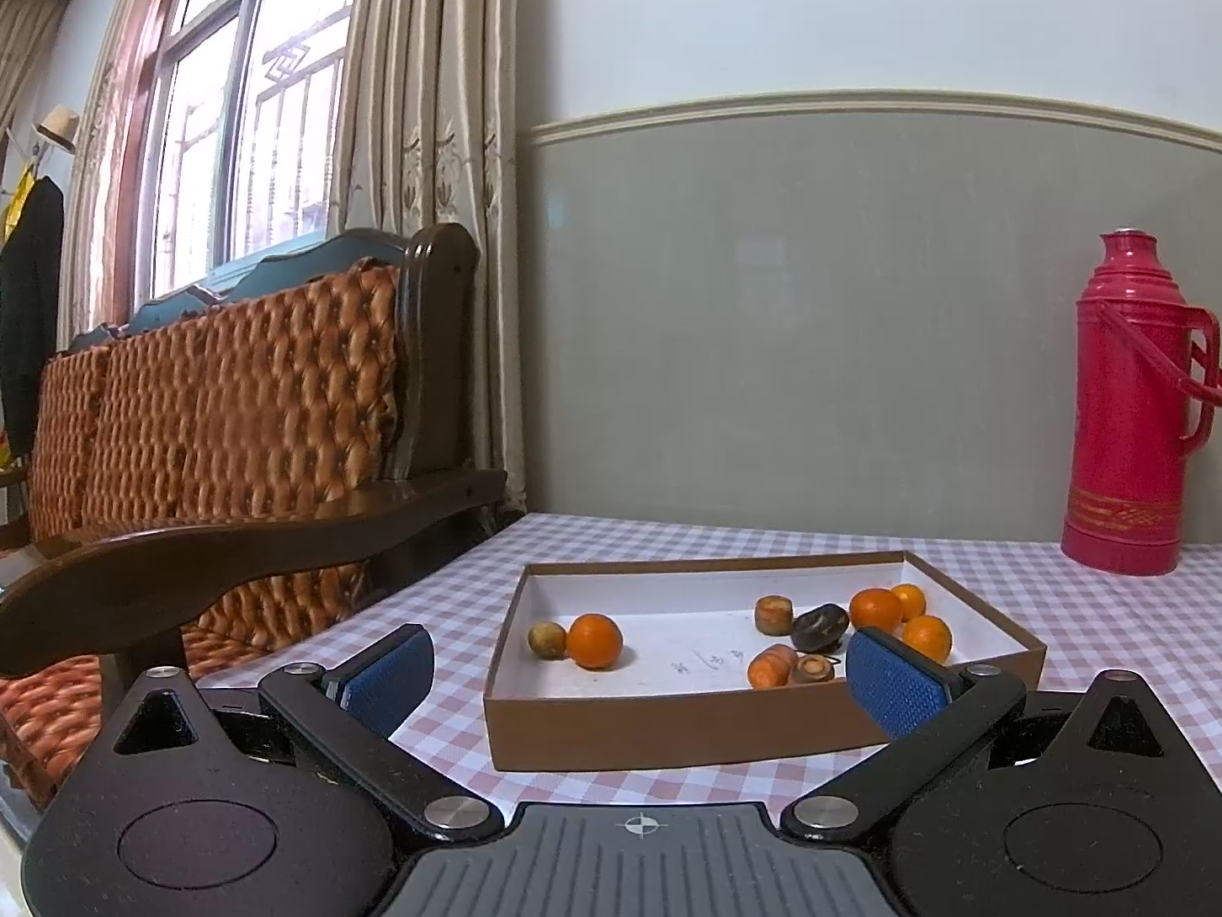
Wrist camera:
> Stitching this image onto the right end of a panorama, would the round orange fruit at pixel (x=873, y=605) sit nearer the stitch line than the far edge?
No
> After spinning the image half a turn, is the red thermos flask at pixel (x=1139, y=351) on the left-hand side?
Yes
> To stop the red thermos flask at pixel (x=1139, y=351) from being pushed sideways into the round orange fruit at pixel (x=873, y=605), which side of the red thermos flask at pixel (x=1139, y=351) should a stopper go on, right or left, as the camera sees it?
Left
